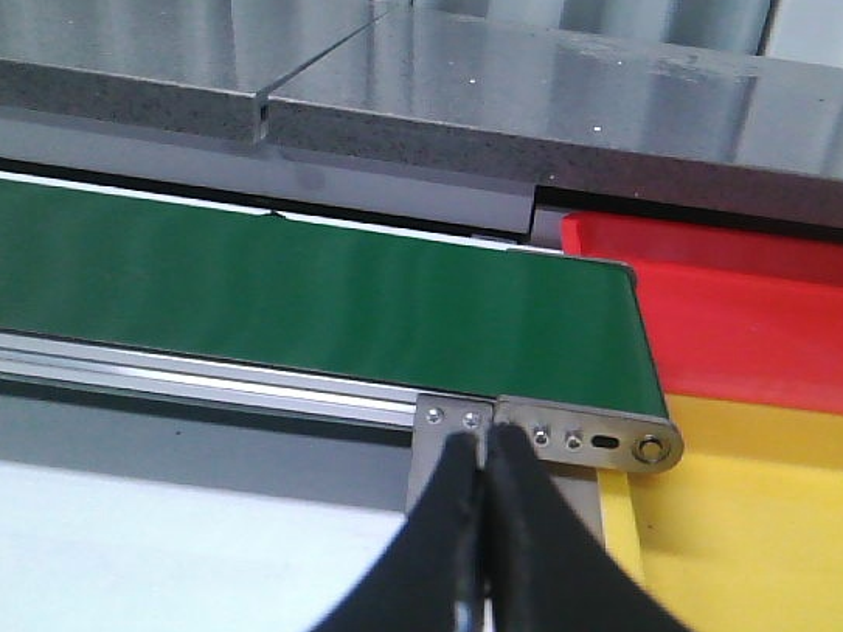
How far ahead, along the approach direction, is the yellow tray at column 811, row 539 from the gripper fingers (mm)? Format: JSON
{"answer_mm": 203}
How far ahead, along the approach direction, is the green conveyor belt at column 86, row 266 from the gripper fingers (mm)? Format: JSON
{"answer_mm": 258}
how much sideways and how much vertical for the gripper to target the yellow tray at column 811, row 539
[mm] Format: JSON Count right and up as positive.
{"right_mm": 153, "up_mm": -172}
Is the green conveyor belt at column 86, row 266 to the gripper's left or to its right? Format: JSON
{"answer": "left"}
